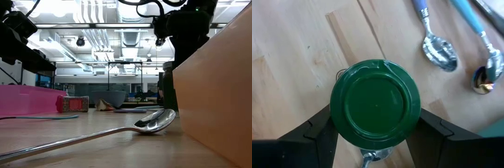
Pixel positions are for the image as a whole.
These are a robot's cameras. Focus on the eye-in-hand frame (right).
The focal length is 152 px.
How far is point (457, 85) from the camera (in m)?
0.193
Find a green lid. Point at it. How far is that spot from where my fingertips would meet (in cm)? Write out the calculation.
Where the fingertips would meet: pixel (372, 109), depth ≈ 10.9 cm
Green lid: pixel (373, 105), depth ≈ 7.5 cm
Ahead = object depth - fingertip depth = 7.5 - 10.9 = -3.4 cm
Right of the fingertips ≈ -0.3 cm
Down from the fingertips ≈ -0.8 cm
Total distance = sqrt(ahead^2 + right^2 + down^2) = sqrt((-3.4)^2 + (-0.3)^2 + (-0.8)^2) = 3.5 cm
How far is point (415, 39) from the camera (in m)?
0.190
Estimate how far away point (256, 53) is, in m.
0.181
